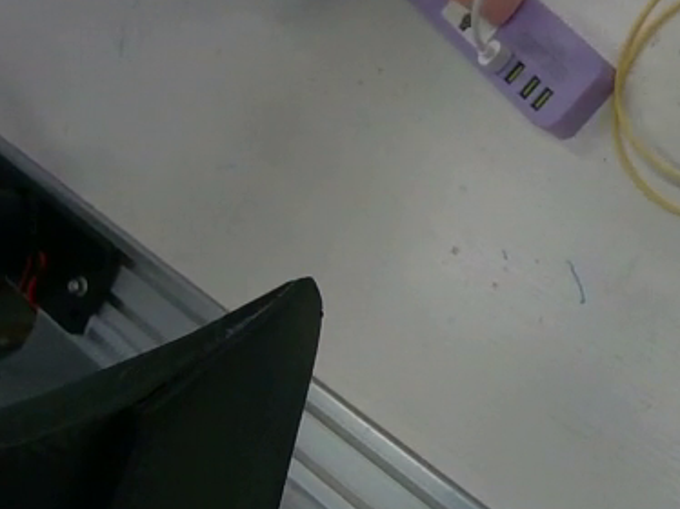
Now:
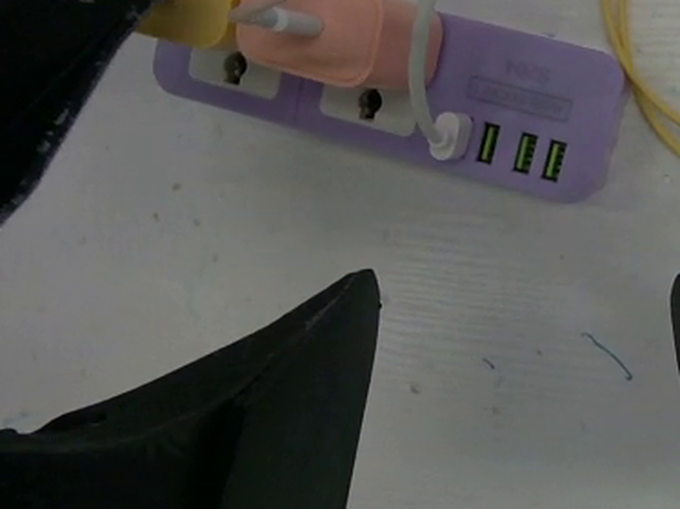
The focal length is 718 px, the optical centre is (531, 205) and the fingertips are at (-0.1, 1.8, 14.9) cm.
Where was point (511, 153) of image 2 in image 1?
[523, 84]
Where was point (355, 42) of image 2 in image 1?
out of view
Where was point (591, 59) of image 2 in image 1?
[592, 57]
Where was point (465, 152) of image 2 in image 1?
[499, 70]
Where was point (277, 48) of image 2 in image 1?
out of view
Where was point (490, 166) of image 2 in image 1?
[509, 85]
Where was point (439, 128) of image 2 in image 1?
[487, 46]
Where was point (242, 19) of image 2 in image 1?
out of view
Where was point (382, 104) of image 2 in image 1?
[472, 23]
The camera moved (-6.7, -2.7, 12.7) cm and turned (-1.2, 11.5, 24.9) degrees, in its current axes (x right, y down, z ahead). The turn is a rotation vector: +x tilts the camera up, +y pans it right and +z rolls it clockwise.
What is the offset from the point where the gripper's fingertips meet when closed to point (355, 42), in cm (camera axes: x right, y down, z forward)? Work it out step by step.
Same point in image 1: out of view, so can't triangulate
Depth ≈ 18.2 cm
Right of the camera = (x − centre x) × depth ÷ focal length = (355 − 531) × 18.2 ÷ 718 = -4.5 cm
Down from the camera = (y − centre y) × depth ÷ focal length = (42 − 205) × 18.2 ÷ 718 = -4.1 cm
Offset = (right, down, depth) − fingertips = (-4.5, -4.1, 18.2) − (-0.1, 1.8, 14.9) = (-4.4, -5.9, 3.3) cm
Would the fingertips close on that exact spot? no
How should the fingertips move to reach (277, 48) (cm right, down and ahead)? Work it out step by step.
Same point in image 1: out of view, so can't triangulate
Depth ≈ 18.7 cm
Right of the camera = (x − centre x) × depth ÷ focal length = (277 − 531) × 18.7 ÷ 718 = -6.6 cm
Down from the camera = (y − centre y) × depth ÷ focal length = (48 − 205) × 18.7 ÷ 718 = -4.1 cm
Offset = (right, down, depth) − fingertips = (-6.6, -4.1, 18.7) − (-0.1, 1.8, 14.9) = (-6.5, -5.9, 3.8) cm
Would the fingertips close on that exact spot? no
